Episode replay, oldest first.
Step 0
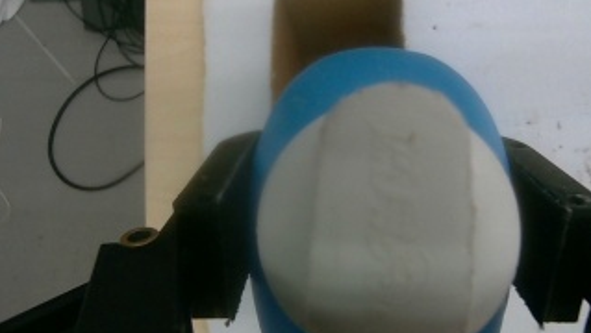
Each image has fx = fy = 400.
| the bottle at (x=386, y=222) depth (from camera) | 0.06 metres |
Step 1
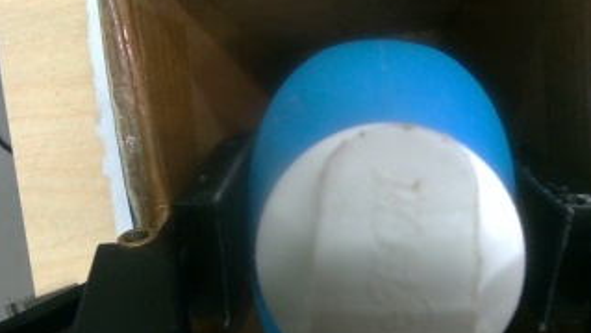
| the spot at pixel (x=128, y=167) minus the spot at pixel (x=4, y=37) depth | -0.21 metres |
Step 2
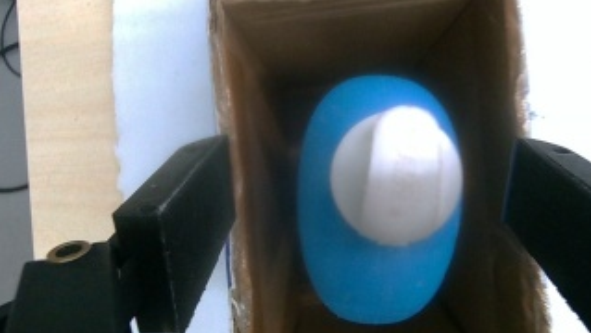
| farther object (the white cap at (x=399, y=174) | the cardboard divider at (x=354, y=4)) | the cardboard divider |
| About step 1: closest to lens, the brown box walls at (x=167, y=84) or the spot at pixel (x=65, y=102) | the brown box walls at (x=167, y=84) |
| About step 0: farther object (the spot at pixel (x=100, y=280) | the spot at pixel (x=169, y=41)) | the spot at pixel (x=169, y=41) |
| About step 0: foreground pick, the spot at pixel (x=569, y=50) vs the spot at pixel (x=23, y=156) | the spot at pixel (x=569, y=50) |
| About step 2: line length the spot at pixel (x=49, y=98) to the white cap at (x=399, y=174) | 0.33 metres |
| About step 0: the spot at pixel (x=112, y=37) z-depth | 1.28 metres |
